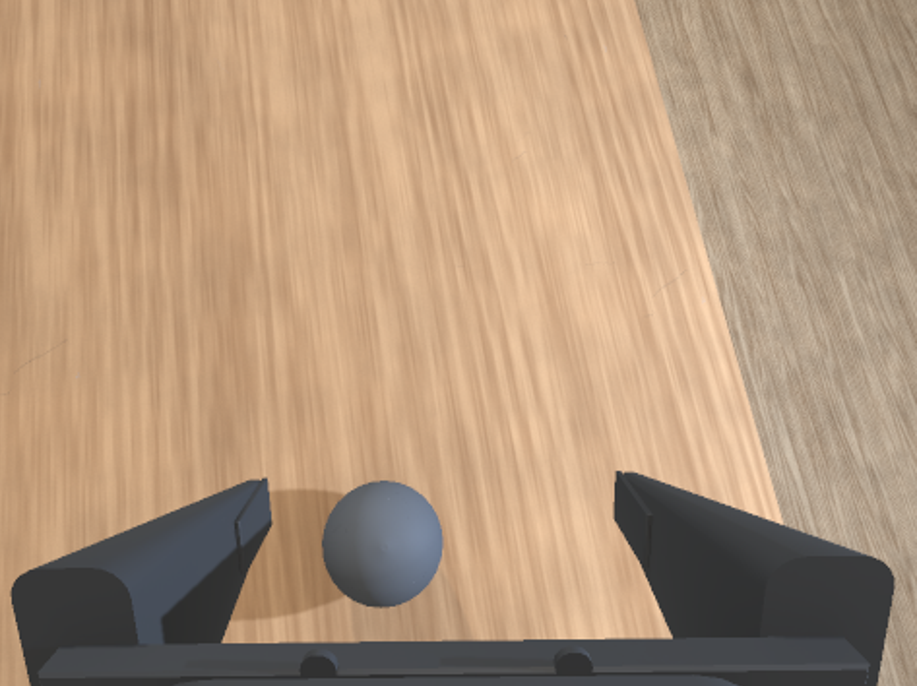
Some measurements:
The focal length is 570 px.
<question>Homework: in the wrist camera image, how far above or below the gripper axis is the ball? Report lengths in millimeters. Format: JSON Count down as positive.</question>
<answer>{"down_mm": 55}</answer>
<question>How far across, left or right, is the ball from the jaws? Report lengths in millimeters. Format: JSON Use signs: + is left.</question>
<answer>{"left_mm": 21}</answer>
<question>Does the surface at (349, 119) lie left or right of the jaws? Format: JSON</question>
<answer>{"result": "left"}</answer>
